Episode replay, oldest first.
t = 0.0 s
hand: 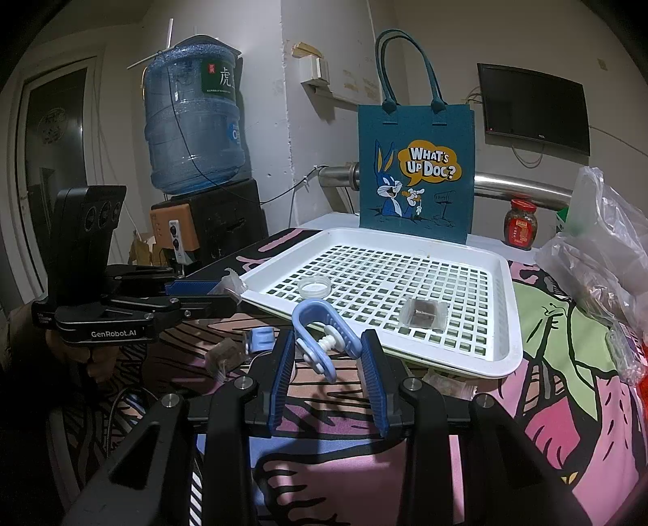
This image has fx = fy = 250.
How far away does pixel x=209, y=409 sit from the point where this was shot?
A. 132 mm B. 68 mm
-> B.
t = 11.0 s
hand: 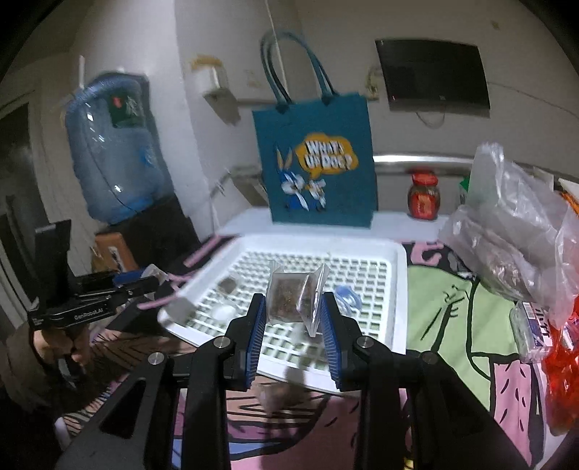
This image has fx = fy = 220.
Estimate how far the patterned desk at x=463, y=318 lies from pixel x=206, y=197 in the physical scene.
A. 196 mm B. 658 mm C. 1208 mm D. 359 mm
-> B.
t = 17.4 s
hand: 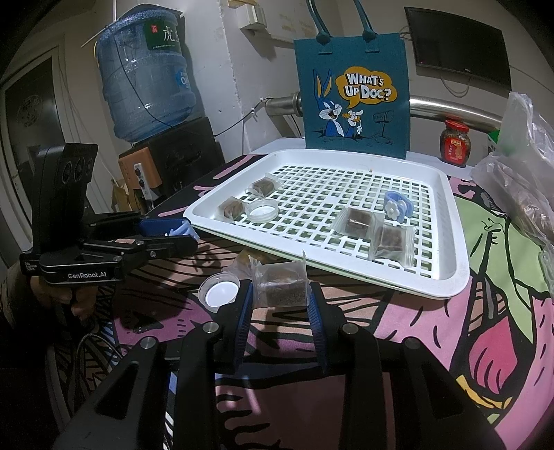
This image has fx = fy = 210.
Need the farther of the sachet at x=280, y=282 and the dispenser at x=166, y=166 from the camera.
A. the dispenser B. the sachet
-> A.
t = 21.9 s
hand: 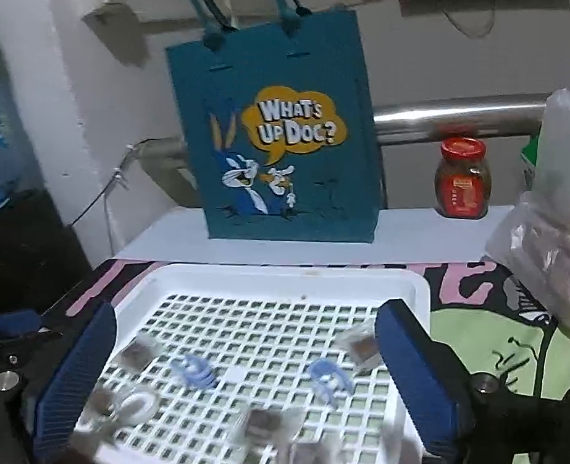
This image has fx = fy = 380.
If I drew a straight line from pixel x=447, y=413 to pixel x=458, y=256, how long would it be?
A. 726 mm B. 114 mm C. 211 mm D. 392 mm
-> D.
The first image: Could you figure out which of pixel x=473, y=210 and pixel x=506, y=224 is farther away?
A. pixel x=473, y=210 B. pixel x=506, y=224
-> A.
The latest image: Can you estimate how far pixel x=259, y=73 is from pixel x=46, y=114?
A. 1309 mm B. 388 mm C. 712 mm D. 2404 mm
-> B.
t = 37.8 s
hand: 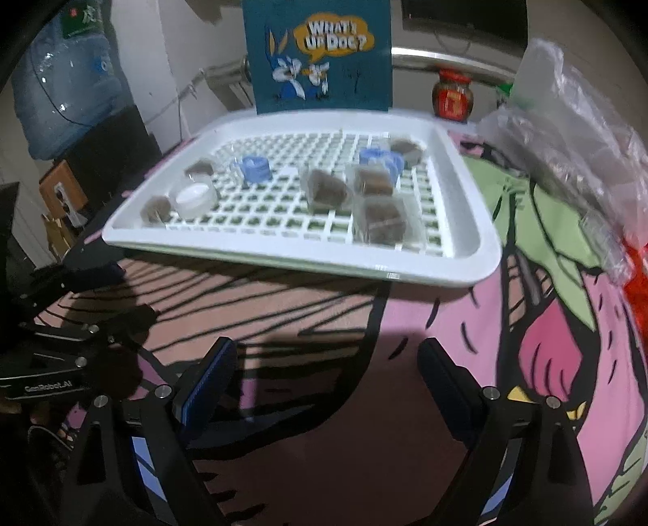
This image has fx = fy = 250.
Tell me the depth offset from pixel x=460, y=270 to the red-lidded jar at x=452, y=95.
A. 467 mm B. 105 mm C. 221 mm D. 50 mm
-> C.
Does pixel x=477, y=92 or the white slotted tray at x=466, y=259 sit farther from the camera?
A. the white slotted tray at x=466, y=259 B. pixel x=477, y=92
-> B.
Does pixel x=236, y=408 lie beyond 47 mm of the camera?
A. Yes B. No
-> A.
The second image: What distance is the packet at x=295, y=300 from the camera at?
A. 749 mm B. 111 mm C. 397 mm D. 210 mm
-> B.
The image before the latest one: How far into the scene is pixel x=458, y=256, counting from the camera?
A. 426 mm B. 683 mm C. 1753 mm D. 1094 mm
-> A.
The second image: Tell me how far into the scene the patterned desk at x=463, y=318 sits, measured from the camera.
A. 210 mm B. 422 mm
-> A.
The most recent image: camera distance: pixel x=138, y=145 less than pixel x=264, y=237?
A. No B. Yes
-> A.
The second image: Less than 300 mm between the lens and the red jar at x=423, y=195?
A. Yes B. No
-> B.
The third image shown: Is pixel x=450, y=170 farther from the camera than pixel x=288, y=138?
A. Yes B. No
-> B.
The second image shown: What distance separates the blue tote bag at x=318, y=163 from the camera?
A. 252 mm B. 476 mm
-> B.
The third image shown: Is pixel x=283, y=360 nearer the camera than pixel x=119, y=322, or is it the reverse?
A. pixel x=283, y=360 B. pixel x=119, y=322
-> A.
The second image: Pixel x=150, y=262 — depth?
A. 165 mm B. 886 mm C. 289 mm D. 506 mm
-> D.
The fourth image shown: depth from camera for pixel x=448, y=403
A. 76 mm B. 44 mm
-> A.
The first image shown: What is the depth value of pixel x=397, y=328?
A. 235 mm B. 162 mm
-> A.
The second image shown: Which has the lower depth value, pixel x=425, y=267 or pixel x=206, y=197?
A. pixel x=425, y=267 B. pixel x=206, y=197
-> A.
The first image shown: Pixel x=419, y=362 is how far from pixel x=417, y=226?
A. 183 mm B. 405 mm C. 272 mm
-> B.
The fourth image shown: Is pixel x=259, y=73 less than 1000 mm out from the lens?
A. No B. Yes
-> B.
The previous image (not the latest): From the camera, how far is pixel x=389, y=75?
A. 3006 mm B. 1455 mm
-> B.
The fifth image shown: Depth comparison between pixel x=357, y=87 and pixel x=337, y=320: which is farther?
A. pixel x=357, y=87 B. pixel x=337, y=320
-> A.
